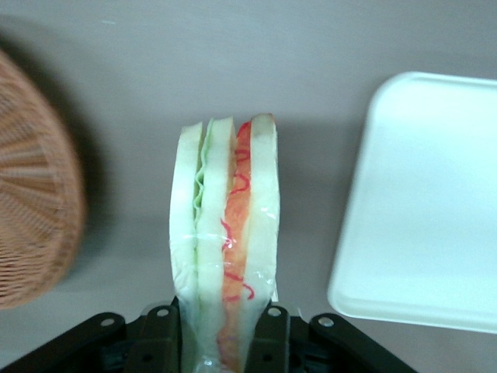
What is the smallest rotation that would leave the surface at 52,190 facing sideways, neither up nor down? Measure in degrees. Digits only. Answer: 84
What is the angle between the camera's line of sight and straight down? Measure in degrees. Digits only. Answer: 20
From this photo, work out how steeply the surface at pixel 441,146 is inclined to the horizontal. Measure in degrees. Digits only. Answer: 1
